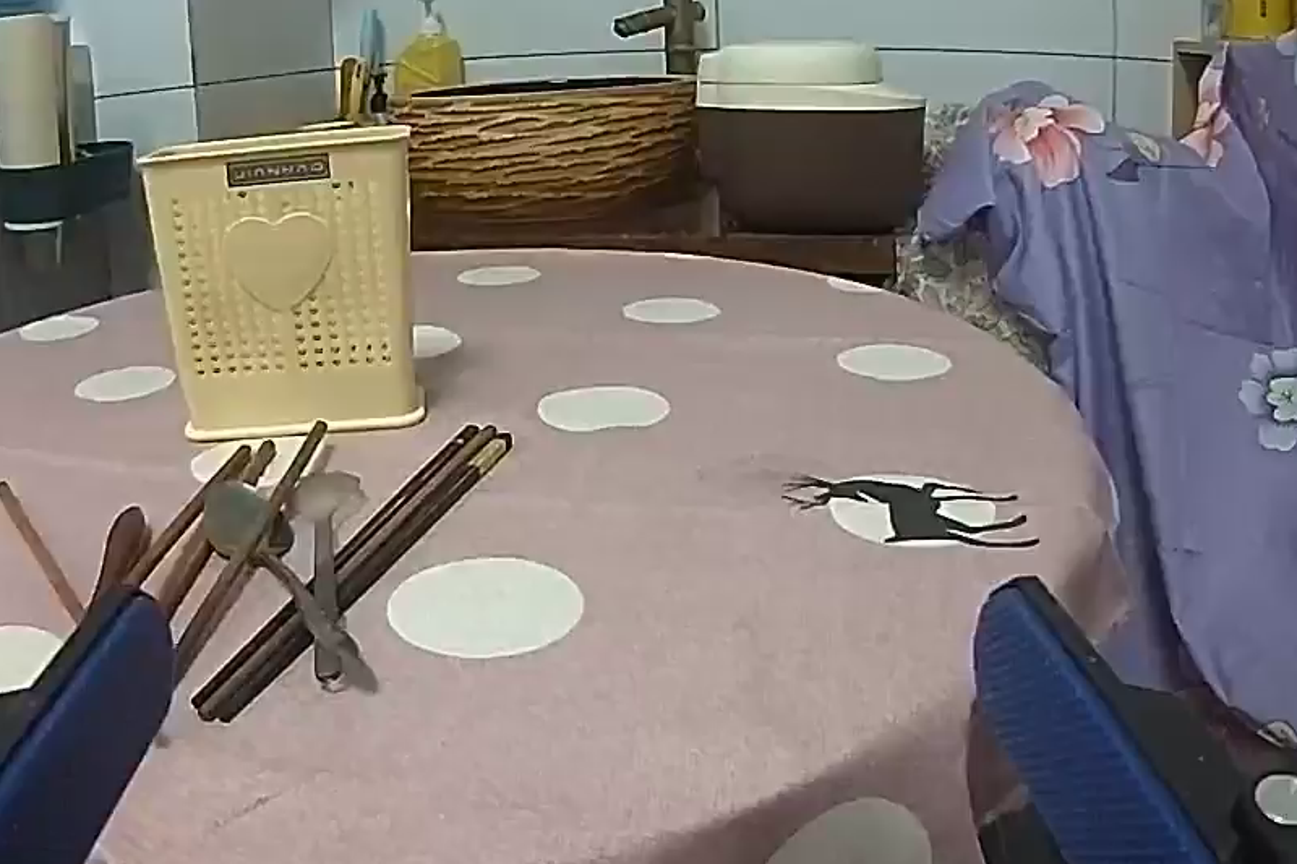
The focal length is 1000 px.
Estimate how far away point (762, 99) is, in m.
0.921
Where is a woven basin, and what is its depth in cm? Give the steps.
Position in the image: (581, 146)
Edges: (544, 81), (551, 217)
Size in pixels = sqrt((551 - 544)^2 + (217 - 81)^2) = 136 px
Real size ≈ 14.6 cm
Distance from the camera = focal length * real size / size in pixels = 1000 * 14.6 / 136 = 107.4 cm
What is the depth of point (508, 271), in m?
0.879
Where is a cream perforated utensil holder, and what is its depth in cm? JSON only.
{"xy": [284, 242], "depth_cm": 49.3}
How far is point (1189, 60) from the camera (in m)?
1.211
